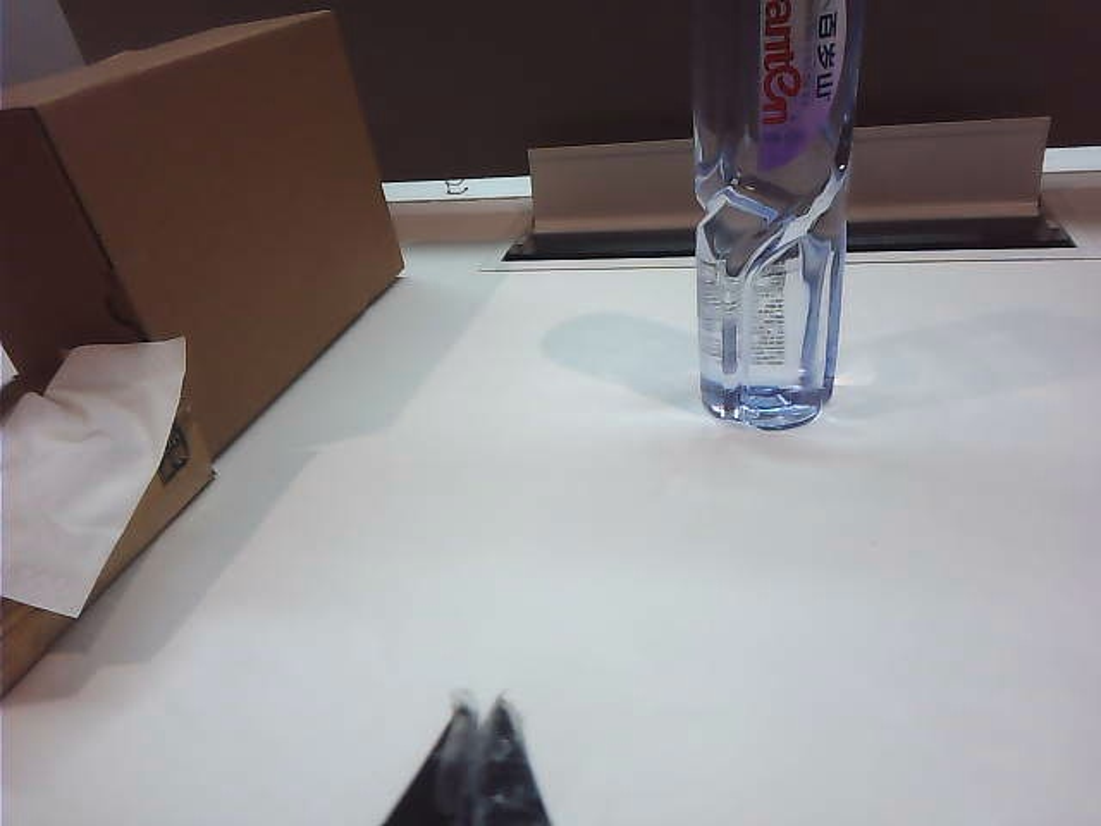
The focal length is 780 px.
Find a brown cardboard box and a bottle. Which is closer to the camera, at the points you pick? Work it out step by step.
Brown cardboard box: at (193, 188), depth: about 36.6 cm
Bottle: at (778, 61), depth: about 27.3 cm
Compare the depths: 27.3 < 36.6
Answer: bottle
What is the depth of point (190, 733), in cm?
25.8
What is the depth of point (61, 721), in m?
0.27
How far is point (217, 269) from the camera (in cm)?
38.3
